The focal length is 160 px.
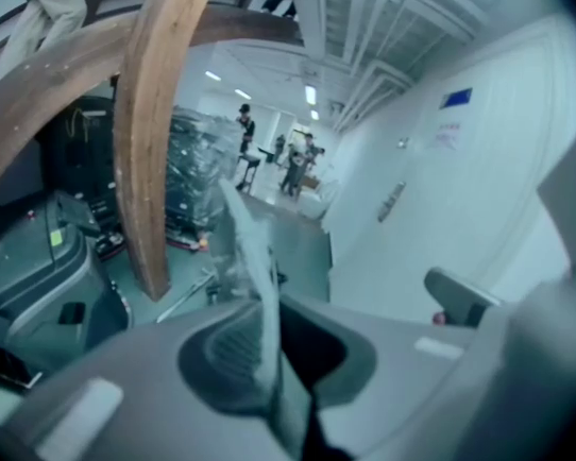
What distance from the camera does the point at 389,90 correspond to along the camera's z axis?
145.7cm

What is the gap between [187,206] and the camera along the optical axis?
104.5 centimetres

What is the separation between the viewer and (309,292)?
4.613 ft

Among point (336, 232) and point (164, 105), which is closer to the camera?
point (164, 105)

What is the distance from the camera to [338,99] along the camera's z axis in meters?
3.081

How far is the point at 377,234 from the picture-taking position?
1135mm

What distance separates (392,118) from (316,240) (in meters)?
1.850

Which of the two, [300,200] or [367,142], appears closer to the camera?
[367,142]

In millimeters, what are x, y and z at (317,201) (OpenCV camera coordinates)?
(602, -590, 3233)

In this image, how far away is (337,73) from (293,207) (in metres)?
2.647

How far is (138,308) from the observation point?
2.234 feet

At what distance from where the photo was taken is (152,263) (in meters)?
0.627

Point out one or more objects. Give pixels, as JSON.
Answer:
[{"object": "dust bag", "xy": [253, 263]}]

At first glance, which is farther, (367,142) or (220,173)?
(367,142)

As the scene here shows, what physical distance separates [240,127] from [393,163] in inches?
53.11

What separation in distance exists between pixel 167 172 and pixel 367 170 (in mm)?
2110

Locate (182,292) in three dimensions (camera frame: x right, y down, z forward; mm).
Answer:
(-698, 437, 917)

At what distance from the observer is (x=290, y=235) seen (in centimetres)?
206.4
